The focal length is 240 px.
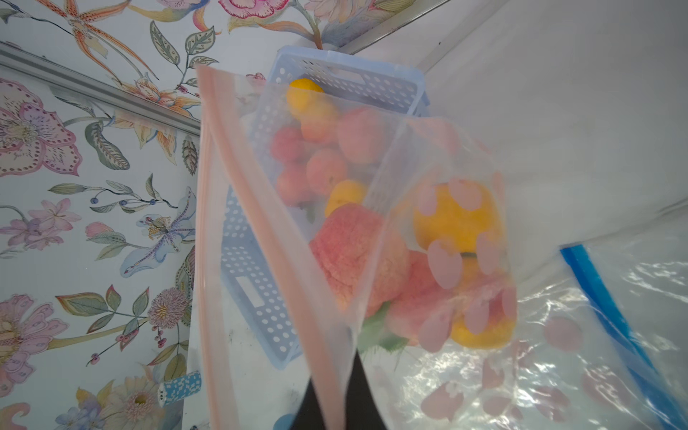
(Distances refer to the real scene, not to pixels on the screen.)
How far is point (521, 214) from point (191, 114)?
715 mm

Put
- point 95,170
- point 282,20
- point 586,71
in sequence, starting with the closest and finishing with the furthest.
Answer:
point 586,71
point 282,20
point 95,170

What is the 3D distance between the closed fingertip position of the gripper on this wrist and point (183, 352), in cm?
72.6

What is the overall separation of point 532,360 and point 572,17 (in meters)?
0.30

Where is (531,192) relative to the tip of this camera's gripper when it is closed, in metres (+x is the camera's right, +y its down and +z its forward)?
(0.186, -0.063, 0.134)

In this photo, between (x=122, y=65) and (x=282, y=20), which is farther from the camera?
(x=122, y=65)

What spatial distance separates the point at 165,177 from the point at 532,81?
2.458 ft

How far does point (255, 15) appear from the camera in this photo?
1.249 ft

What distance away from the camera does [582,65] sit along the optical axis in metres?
0.22

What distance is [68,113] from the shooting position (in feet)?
1.60

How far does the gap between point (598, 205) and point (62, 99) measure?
84.7 centimetres

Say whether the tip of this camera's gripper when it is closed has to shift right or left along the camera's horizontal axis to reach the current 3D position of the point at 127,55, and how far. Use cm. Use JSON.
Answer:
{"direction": "left", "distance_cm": 38.9}

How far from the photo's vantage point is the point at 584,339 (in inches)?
7.76

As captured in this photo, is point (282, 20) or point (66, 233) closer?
point (282, 20)

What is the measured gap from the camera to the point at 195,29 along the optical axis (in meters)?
0.40

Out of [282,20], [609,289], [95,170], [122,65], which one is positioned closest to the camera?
[609,289]

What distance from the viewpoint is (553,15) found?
0.778 ft

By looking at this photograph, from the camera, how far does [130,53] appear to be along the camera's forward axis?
443 mm

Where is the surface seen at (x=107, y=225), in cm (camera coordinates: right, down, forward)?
(-50.4, 4.1, 52.9)

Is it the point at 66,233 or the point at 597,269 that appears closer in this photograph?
the point at 597,269

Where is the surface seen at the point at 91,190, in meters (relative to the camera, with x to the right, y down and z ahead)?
(-0.520, -0.030, 0.511)

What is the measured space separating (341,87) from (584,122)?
0.27 metres

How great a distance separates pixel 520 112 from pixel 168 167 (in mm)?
737

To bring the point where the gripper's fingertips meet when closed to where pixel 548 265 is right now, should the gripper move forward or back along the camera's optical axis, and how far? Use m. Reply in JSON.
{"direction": "forward", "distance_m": 0.120}

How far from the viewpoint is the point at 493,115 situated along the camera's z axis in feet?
0.84

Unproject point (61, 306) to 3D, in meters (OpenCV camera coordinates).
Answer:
(-0.529, 0.181, 0.463)

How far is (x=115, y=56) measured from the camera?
44.9cm
